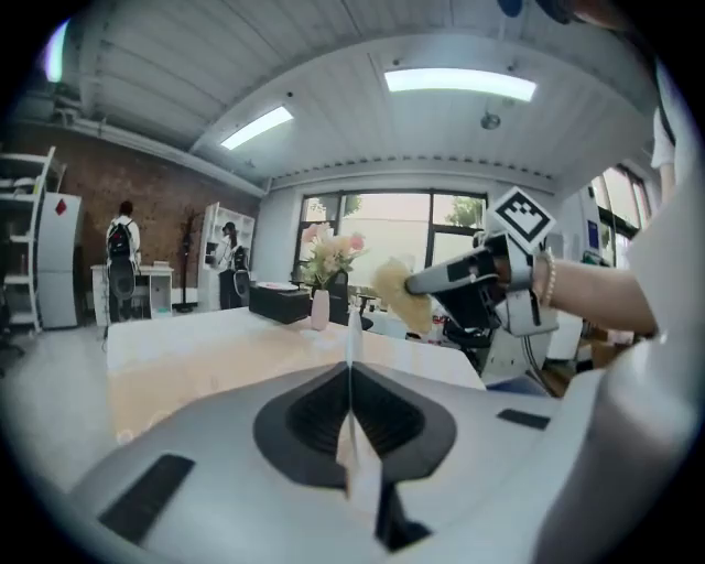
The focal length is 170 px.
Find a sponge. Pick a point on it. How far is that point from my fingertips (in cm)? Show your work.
Where the fingertips would meet: at (361, 356), depth ≈ 11.0 cm
Sponge: at (399, 294), depth ≈ 20.2 cm
Forward = object depth - fingertip depth = 20.2 - 11.0 = 9.2 cm
Right of the fingertips ≈ 5.3 cm
Down from the fingertips ≈ -3.5 cm
Distance = √(forward² + right² + down²) = √(9.2² + 5.3² + (-3.5)²) = 11.2 cm
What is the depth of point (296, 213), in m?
3.118
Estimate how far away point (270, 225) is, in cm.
318.2
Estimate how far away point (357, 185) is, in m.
2.626
